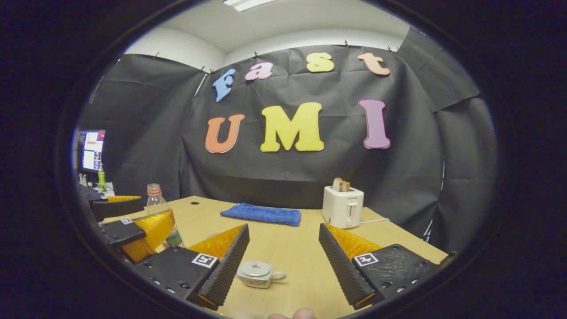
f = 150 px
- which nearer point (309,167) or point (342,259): point (342,259)
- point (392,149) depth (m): 0.571
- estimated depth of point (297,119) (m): 0.761
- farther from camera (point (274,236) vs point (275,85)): point (275,85)
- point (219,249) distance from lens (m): 0.087
